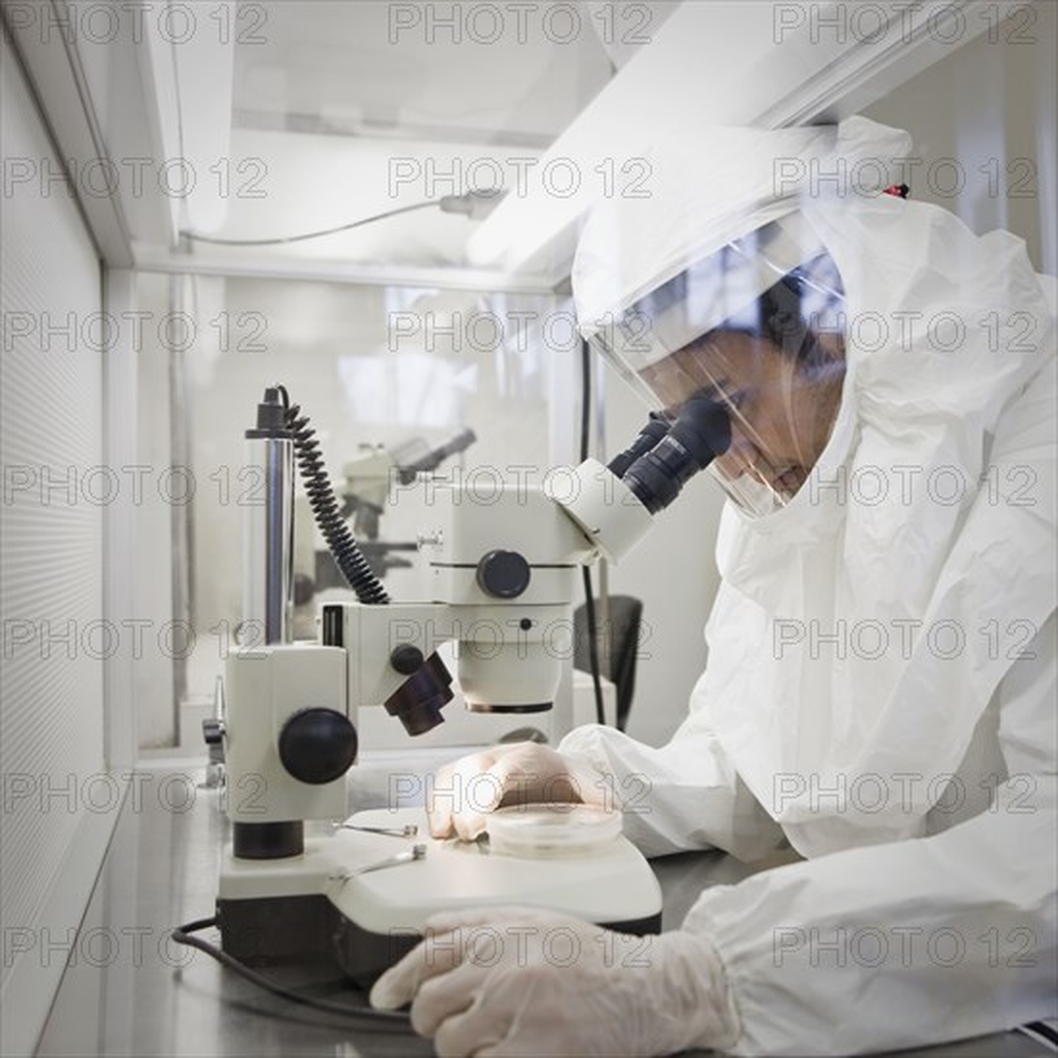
(1) What depth does the camera see the clear face shield at? Roughly is fine.
Solution: around 1.3 metres
(2) What's the distance to the petri dish from the camera position? Roughly is fine.
Solution: around 1.1 metres
(3) What's the depth to the white latex glove at pixel column 506, row 785? Roughly is fine.
Solution: around 1.3 metres
(4) Let me know the depth of the microscope at pixel column 414, row 687. Roughly is fine.
Solution: around 1.2 metres
(5) The black coiled cable at pixel column 329, row 508 and the petri dish at pixel column 553, row 830: distance? Roughly is fine.
Solution: around 0.3 metres
